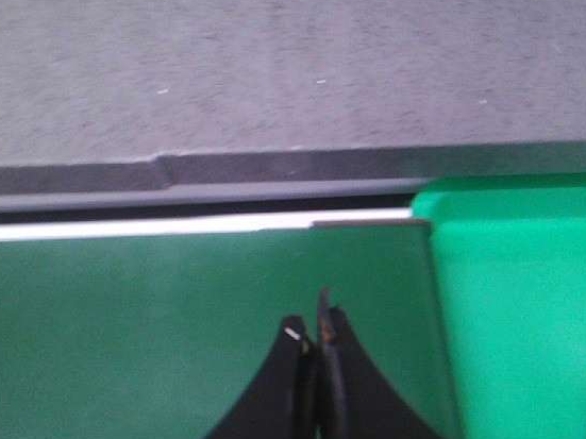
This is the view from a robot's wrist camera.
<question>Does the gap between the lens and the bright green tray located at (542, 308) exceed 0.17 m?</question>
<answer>yes</answer>
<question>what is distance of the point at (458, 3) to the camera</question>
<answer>0.413 m</answer>
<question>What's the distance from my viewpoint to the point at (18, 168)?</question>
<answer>0.361 m</answer>
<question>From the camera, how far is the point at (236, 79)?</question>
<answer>0.386 m</answer>
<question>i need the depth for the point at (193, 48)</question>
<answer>0.406 m</answer>
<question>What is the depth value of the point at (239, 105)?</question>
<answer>0.372 m</answer>
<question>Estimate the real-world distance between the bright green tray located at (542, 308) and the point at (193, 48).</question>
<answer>0.325 m</answer>
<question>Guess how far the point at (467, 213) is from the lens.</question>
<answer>0.407 m</answer>
